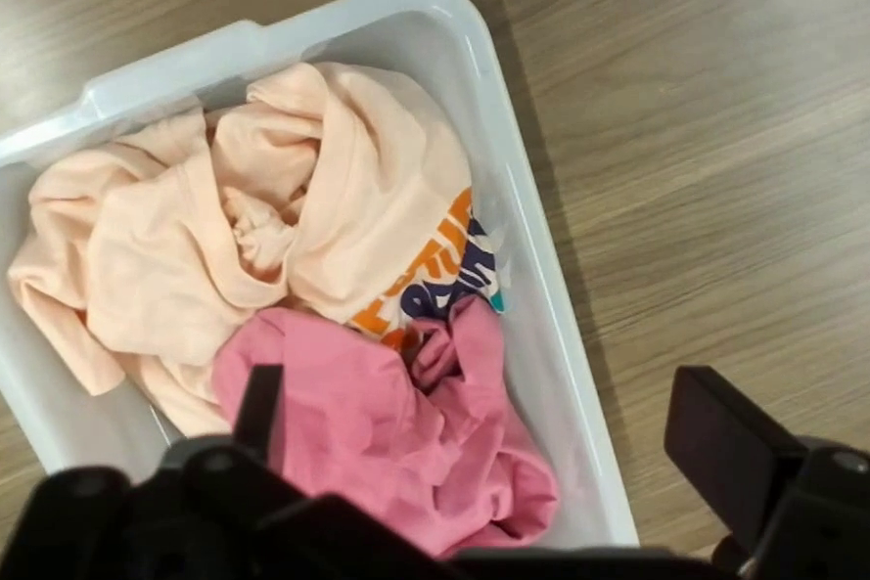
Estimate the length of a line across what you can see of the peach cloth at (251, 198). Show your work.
Actual span ~ 22.1 cm
Edges: (65, 362), (395, 73)
Span in pixels = sqrt((395 - 65)**2 + (362 - 73)**2) = 439 px
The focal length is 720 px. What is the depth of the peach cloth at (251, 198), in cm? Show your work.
Depth = focal length * actual span / span in pixels = 720 * 22.1 / 439 = 36.2 cm
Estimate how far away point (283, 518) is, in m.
0.094
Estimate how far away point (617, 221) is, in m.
0.447
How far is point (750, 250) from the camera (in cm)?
45.7
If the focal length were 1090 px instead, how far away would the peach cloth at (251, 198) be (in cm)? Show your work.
Depth = focal length * actual span / span in pixels = 1090 * 22.1 / 439 = 54.9 cm
